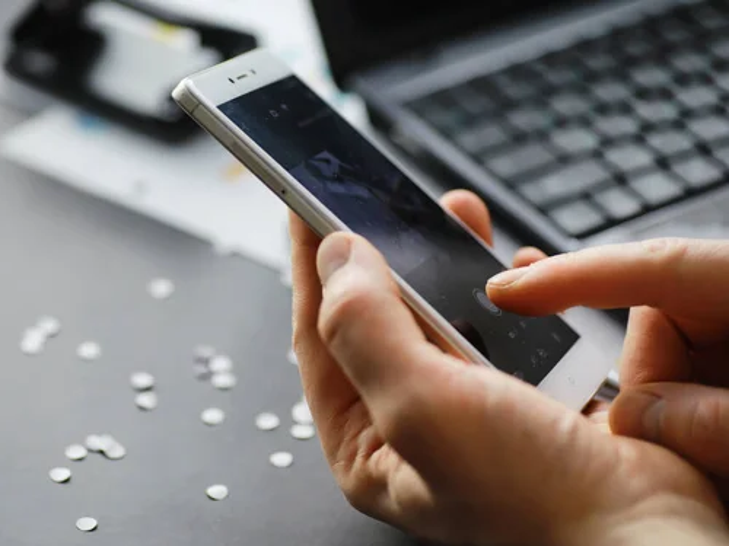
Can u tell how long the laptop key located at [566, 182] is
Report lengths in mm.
33 millimetres end to end.
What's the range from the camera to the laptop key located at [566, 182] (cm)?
Its depth is about 63.2 centimetres.
